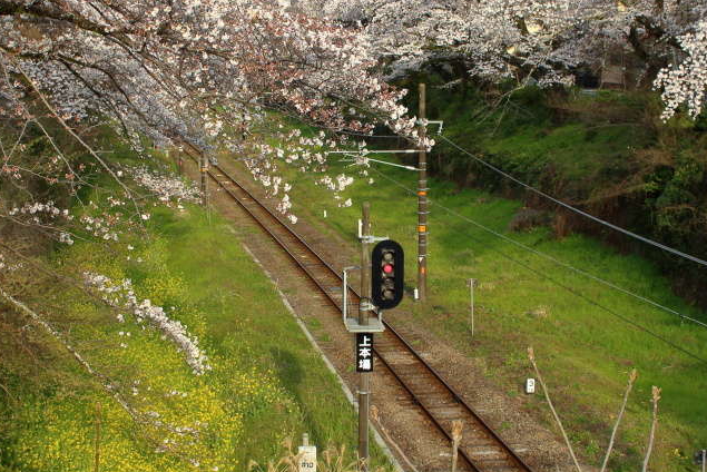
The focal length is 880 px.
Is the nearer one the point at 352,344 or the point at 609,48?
the point at 352,344

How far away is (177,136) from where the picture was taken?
15.6 m

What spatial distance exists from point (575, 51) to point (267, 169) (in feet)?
79.6

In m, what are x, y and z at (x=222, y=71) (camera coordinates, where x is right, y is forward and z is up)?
(-1.52, 10.18, 1.90)

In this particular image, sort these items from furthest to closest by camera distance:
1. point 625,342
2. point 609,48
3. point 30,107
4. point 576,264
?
point 609,48 → point 576,264 → point 625,342 → point 30,107

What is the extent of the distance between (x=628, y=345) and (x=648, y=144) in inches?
317

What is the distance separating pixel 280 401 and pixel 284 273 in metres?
9.07

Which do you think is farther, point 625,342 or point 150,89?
point 625,342

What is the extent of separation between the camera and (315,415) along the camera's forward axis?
47.9ft

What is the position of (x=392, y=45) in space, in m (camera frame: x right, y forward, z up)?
(1.64, 36.82, 8.03)

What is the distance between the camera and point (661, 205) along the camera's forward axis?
73.3 ft

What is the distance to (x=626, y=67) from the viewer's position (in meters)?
31.7

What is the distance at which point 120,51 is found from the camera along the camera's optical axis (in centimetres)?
1231

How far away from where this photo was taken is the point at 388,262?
448 inches

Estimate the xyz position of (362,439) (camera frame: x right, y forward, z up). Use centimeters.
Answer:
(12, 1131, -256)

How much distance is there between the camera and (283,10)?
10557 mm

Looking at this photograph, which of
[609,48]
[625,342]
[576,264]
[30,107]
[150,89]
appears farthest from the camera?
[609,48]

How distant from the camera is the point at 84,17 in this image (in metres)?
9.86

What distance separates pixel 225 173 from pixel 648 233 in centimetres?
1641

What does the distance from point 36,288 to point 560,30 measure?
77.6 feet

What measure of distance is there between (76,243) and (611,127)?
17170mm

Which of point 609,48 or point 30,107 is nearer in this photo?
point 30,107

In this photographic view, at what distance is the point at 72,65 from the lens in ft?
38.7
